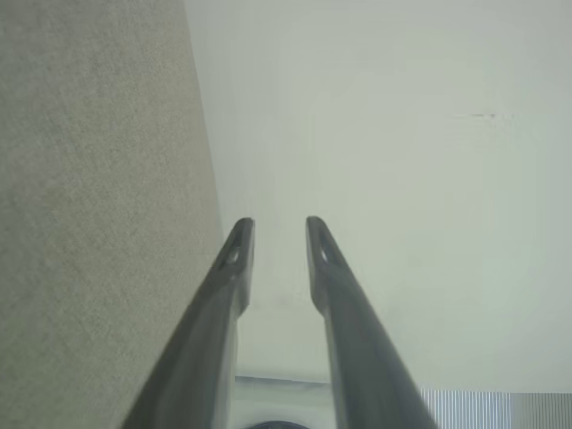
nearer item, point x=1, y=52 vs point x=328, y=63 = point x=1, y=52
direct distance point x=328, y=63–point x=129, y=142 (centimeters) = 44
more distant: point x=560, y=123 or point x=90, y=16 = point x=560, y=123
closer to viewer point x=483, y=303 vs point x=176, y=220 = point x=176, y=220
depth of point x=129, y=142 (centimeters) = 20
